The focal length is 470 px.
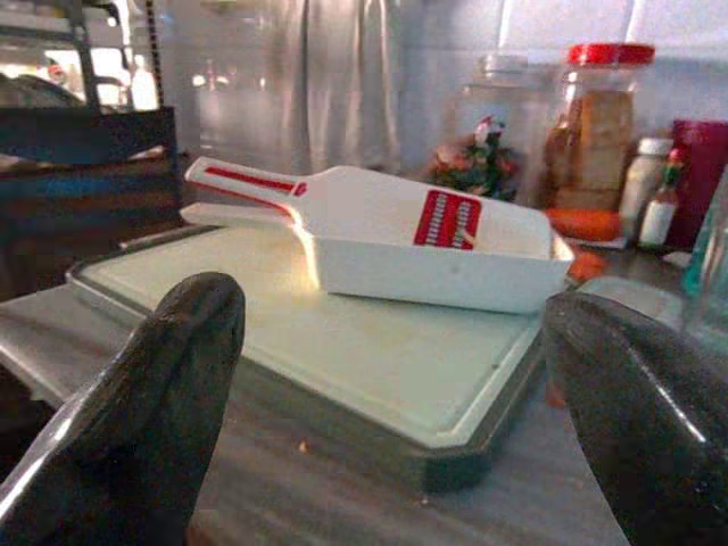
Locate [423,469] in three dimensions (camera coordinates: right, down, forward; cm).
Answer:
(2.6, 9.3, 21.7)

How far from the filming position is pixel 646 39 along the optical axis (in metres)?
0.65

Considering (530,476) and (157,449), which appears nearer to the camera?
(157,449)

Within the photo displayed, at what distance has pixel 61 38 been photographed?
1.00m

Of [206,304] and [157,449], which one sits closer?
[157,449]

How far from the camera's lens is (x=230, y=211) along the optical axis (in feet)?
1.32

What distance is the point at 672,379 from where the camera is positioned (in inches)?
2.58

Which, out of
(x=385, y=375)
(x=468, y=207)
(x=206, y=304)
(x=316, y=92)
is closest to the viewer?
(x=206, y=304)

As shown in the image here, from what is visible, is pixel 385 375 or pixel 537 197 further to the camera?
pixel 537 197

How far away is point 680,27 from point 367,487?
2.414 feet

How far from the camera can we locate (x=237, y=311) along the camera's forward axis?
3.72 inches

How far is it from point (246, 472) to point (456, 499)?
0.340 feet

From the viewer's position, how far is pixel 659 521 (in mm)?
65

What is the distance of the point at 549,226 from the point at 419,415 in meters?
0.22

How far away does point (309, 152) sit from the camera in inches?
37.18

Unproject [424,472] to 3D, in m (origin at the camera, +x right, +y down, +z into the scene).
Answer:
(0.026, 0.094, 0.218)

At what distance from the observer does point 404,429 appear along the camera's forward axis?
231 mm

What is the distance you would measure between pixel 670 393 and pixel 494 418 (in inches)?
7.39

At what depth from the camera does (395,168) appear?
877 millimetres

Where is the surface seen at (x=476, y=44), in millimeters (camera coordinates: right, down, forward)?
(179, -383, 773)

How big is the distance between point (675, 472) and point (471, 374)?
0.715 ft

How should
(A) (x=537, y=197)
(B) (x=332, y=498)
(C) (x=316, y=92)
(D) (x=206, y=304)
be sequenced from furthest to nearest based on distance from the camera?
(C) (x=316, y=92)
(A) (x=537, y=197)
(B) (x=332, y=498)
(D) (x=206, y=304)

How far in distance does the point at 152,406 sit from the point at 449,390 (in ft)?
0.72
